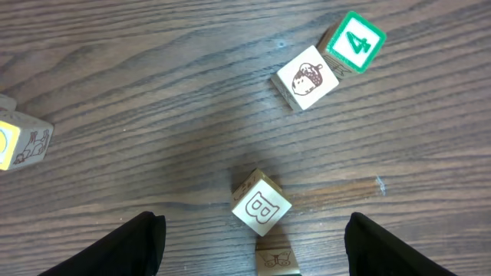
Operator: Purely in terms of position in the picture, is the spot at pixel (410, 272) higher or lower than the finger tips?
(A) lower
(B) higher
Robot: A
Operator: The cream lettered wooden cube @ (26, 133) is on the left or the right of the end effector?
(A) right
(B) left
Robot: B
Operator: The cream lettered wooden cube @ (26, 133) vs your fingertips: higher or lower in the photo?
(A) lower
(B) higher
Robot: B
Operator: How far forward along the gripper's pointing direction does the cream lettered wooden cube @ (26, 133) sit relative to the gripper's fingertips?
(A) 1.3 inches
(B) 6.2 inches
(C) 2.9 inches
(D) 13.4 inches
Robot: C
